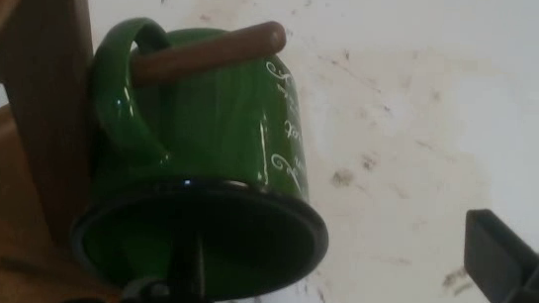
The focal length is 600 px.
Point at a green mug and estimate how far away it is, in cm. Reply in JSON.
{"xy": [199, 152], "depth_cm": 18.8}
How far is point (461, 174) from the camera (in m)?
0.352
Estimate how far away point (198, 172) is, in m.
0.183
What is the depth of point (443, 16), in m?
0.411
